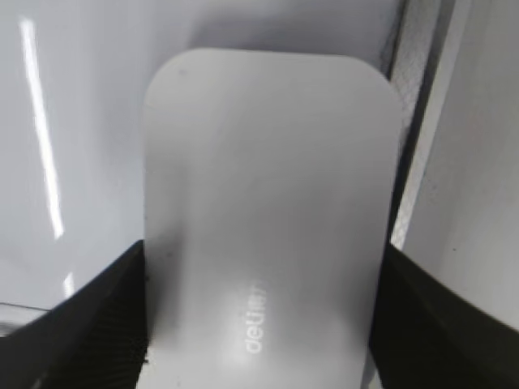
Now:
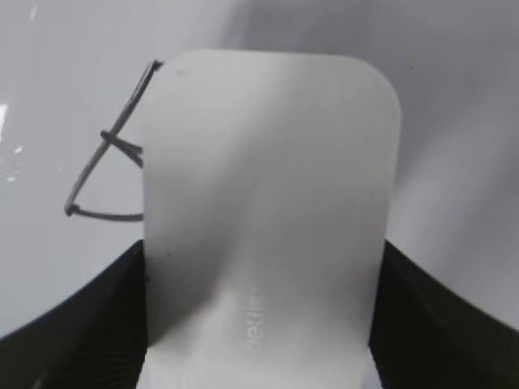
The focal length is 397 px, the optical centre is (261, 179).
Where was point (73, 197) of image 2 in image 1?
out of view
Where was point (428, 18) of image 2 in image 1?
out of view
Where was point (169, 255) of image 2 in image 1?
moved
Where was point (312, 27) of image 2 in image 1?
out of view
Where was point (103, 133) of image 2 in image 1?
out of view
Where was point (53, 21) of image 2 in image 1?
out of view
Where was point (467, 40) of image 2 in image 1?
out of view
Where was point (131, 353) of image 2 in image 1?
on the gripper
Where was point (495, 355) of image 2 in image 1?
on the gripper
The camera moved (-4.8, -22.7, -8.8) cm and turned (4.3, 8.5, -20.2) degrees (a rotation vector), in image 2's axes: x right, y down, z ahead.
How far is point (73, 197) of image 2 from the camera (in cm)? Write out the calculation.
Match in image 1: out of view, so can't triangulate
Estimated depth ≈ 17.7 cm
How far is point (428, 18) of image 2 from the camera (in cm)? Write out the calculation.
Match in image 1: out of view, so can't triangulate
Estimated depth ≈ 14.8 cm
